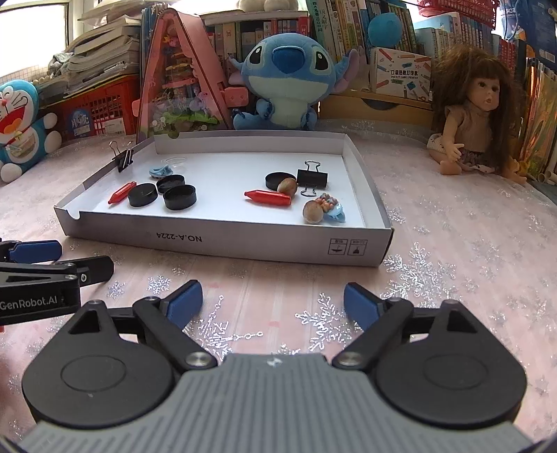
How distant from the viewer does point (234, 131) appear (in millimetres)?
358

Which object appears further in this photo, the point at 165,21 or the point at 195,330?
the point at 165,21

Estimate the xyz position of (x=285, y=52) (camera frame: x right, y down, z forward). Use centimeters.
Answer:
(1.4, -23.9, 31.2)

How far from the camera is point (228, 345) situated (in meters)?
0.133

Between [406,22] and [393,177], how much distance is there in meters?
0.386

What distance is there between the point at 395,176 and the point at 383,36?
30.5 centimetres

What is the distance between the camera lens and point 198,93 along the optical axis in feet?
1.216

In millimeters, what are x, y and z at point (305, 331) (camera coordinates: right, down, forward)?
(18, 64, 142)

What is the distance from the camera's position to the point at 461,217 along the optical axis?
0.234 m

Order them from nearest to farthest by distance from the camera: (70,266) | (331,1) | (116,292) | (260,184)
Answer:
(70,266) < (116,292) < (260,184) < (331,1)

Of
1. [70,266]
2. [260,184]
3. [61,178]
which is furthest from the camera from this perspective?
[61,178]

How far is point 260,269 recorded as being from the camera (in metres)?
0.181

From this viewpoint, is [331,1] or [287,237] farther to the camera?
[331,1]

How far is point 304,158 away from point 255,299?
0.234 metres

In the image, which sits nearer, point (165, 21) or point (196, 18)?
point (165, 21)

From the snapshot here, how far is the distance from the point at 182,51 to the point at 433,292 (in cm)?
44.9

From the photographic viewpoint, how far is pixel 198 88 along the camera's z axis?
36.8 centimetres

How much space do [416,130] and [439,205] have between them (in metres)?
0.249

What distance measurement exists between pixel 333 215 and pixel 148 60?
1.218 ft

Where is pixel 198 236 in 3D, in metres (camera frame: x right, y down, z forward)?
(-0.054, 0.010, 0.177)

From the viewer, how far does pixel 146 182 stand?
0.965ft

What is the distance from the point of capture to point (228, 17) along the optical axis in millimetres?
385

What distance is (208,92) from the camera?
361mm
